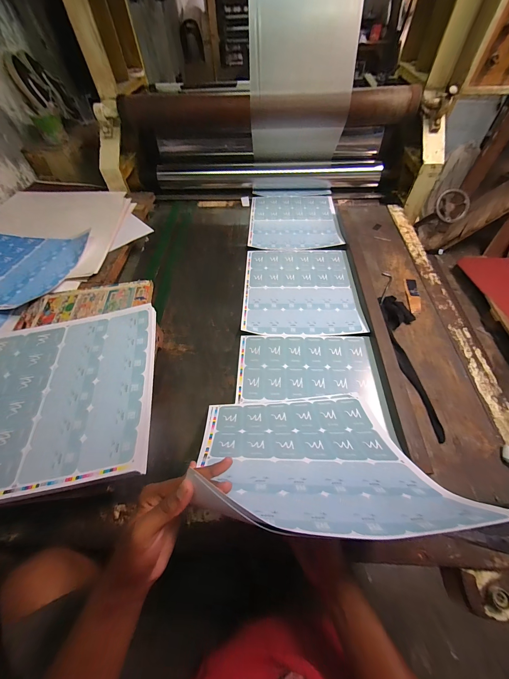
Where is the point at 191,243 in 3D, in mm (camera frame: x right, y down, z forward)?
(-235, -362, 983)

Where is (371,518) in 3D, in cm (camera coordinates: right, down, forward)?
(12.8, 19.6, 28.6)

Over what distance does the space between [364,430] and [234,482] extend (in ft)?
1.002

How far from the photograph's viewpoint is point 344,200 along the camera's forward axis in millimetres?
1177

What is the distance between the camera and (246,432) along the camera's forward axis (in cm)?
53.0

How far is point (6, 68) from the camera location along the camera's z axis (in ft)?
3.434

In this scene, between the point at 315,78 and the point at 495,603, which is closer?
the point at 495,603

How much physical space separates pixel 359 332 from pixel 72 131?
1626 mm

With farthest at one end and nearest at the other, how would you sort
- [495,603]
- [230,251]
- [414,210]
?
[414,210]
[230,251]
[495,603]

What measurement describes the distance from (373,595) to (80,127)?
2.424m

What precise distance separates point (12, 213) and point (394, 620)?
2139 millimetres

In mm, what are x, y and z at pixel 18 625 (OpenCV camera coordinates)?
(-330, 400, 366)

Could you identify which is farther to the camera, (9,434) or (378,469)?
(9,434)

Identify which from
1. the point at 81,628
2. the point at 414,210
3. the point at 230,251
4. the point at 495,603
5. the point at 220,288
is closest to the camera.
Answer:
the point at 81,628

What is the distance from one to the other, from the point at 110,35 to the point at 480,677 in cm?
252.4

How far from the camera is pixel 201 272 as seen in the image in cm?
89.3

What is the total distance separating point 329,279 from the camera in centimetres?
87.2

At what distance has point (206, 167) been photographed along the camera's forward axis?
1.203m

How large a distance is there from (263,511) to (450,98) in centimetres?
136.7

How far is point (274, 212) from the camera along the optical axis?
112.5 cm

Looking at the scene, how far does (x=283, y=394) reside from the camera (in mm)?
646

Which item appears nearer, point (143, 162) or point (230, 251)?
point (230, 251)

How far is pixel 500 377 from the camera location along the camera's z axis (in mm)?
1525
